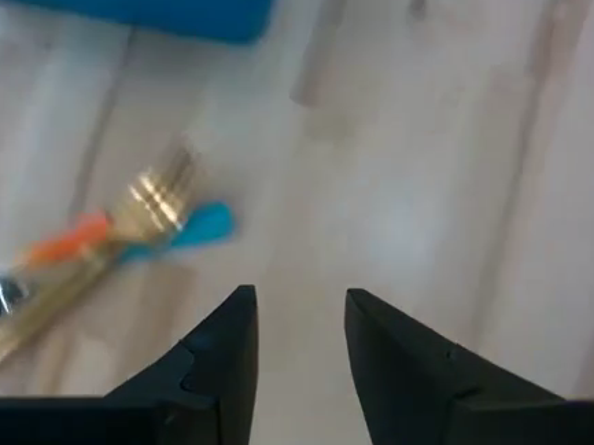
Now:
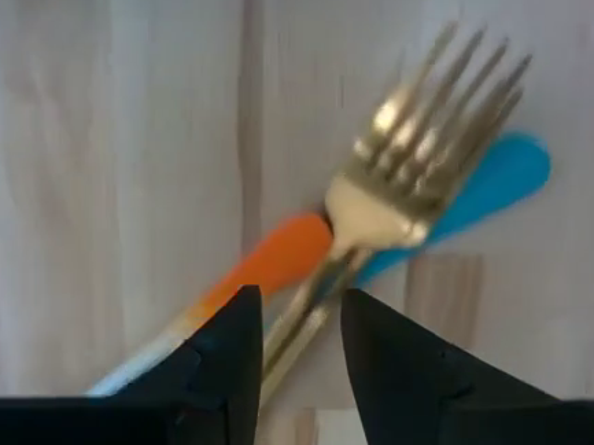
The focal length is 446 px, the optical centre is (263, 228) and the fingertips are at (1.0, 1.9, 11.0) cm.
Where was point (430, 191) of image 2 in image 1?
[167, 219]
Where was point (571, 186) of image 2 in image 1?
[252, 237]
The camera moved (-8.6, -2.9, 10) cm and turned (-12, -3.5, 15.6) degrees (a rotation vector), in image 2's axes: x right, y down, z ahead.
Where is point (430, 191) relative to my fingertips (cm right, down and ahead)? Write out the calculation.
Same point in image 1: (167, 219)
Lens distortion: small
Without the rotation = (167, 219) rotated by (12, 3.5, -15.6) degrees = (182, 149)
Parallax in x = 182 - 430 = -248 px
Pixels from centre = 182 - 263 = -81 px
Depth = (focal length * move right - pixels from centre * move ahead) / parallax = (446 * (-8.6) - (-81) * 10) / (-248) = (-3835.6 - (-810)) / (-248) = -3025.6 / (-248) = 12.2 cm
Right of the camera = (x - centre x) * depth / focal length = (430 - 263) * 12.2 / 446 = 4.6 cm
Down from the camera = (y - centre y) * depth / focal length = (191 - 228) * 12.2 / 446 = -1.0 cm
From the fingertips = (right, down, depth) - fingertips = (4.6, -1.0, 12.2) - (1.0, 1.9, 11.0) = (3.6, -2.9, 1.2) cm
Between the fingers? no
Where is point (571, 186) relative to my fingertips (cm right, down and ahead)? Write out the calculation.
Same point in image 1: (252, 237)
Lens distortion: small
Without the rotation = (252, 237) rotated by (12, 3.5, -15.6) degrees = (269, 143)
Parallax in x = 269 - 571 = -302 px
Pixels from centre = 269 - 263 = 6 px
Depth = (focal length * move right - pixels from centre * move ahead) / parallax = (446 * (-8.6) - 6 * 10) / (-302) = (-3835.6 - 60) / (-302) = -3895.6 / (-302) = 12.9 cm
Right of the camera = (x - centre x) * depth / focal length = (571 - 263) * 12.9 / 446 = 8.9 cm
Down from the camera = (y - centre y) * depth / focal length = (186 - 228) * 12.9 / 446 = -1.2 cm
From the fingertips = (right, down, depth) - fingertips = (8.9, -1.2, 12.9) - (1.0, 1.9, 11.0) = (7.9, -3.1, 1.9) cm
Between the fingers? no
